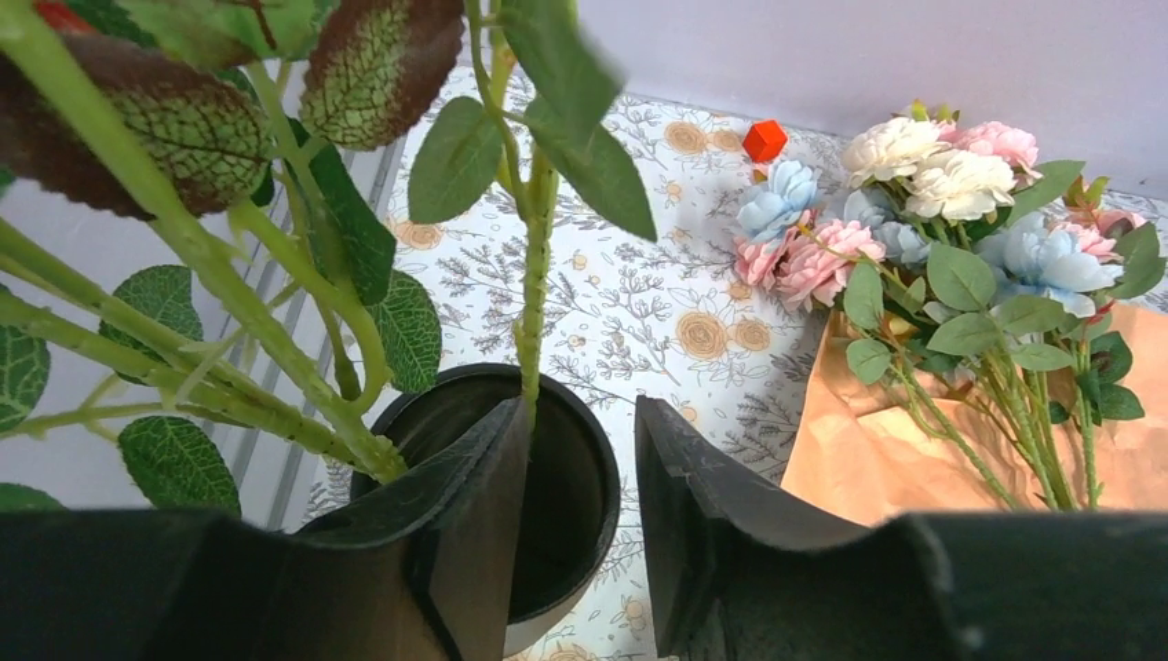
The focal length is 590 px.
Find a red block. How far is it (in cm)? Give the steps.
Position in the image: (765, 141)
Endpoints: (749, 156), (780, 125)
Size in the image = sqrt((780 - 749)^2 + (156 - 125)^2) = 44 px
True size ≈ 3.7 cm
Depth = focal length * true size / size in the image = 590 * 3.7 / 44 = 49.6 cm
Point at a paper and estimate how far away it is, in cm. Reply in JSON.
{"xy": [869, 468], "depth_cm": 38.6}
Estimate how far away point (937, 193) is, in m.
0.420
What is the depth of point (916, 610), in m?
0.031
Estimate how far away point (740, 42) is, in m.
0.512
